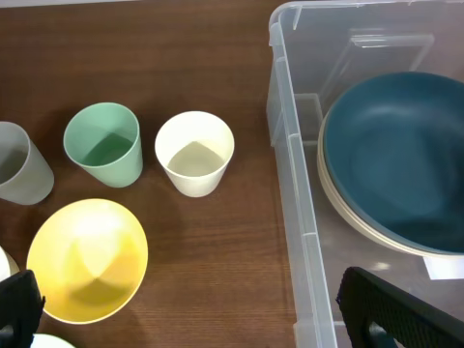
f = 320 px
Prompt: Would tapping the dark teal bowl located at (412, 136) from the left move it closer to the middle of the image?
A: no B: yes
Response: A: no

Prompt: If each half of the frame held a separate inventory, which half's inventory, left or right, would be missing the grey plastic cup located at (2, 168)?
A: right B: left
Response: A: right

